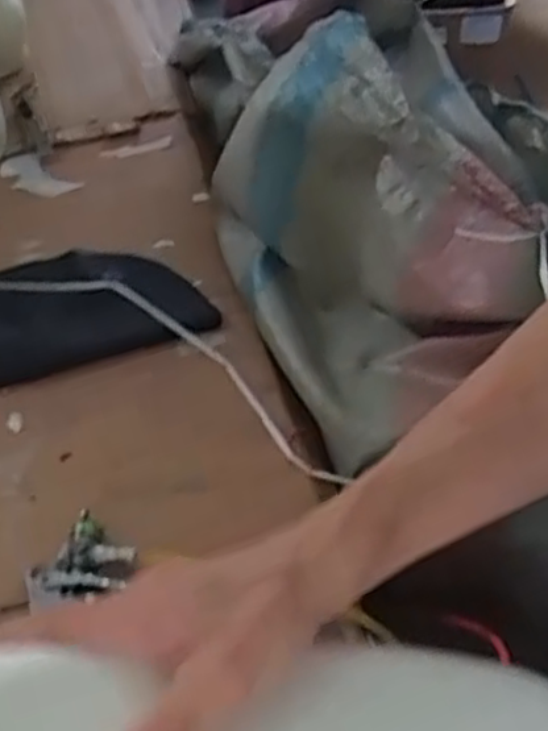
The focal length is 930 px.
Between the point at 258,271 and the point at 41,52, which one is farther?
the point at 41,52

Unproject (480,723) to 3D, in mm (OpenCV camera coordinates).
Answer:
(85, 148, 389)

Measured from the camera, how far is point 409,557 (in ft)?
1.41

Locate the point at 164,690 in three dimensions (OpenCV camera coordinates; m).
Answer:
(-0.045, 0.133, 0.378)

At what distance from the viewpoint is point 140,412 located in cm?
96.5

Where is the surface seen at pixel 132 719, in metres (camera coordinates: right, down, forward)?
(-0.057, 0.144, 0.373)

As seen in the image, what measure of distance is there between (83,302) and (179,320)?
0.12m

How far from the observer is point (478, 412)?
17.52 inches

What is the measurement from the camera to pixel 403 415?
2.988ft

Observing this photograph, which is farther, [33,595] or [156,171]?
[156,171]

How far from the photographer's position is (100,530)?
87.4cm

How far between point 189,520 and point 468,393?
1.587 ft

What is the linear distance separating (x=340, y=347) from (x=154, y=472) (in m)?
0.25

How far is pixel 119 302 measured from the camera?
1082mm

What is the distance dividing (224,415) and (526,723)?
613mm

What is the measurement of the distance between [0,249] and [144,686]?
35.95 inches

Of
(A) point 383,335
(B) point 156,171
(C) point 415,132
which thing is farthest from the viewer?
(B) point 156,171

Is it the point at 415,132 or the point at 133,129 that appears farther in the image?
the point at 133,129

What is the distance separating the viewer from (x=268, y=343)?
102.8 cm

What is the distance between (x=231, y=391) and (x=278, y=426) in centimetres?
6.6

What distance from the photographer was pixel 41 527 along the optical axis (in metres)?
0.87

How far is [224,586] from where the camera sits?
395mm

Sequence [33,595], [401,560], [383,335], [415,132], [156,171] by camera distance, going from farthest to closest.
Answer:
1. [156,171]
2. [383,335]
3. [415,132]
4. [33,595]
5. [401,560]
